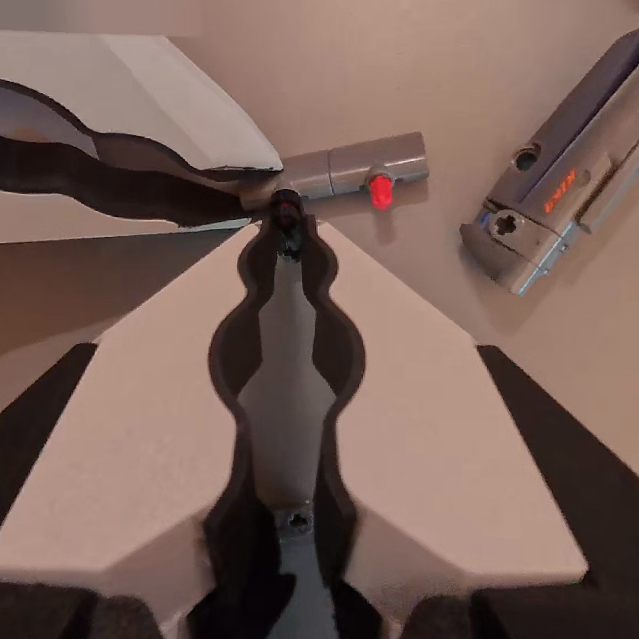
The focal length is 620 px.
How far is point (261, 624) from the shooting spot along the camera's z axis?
16.7cm

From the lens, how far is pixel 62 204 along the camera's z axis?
0.13 metres

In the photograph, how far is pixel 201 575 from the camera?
0.07 meters

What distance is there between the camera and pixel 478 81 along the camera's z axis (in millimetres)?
156

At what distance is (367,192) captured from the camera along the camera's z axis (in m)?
0.16

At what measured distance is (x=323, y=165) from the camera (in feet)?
0.51

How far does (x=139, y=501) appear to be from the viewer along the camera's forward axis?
7.1cm

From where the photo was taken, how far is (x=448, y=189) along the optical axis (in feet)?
0.52
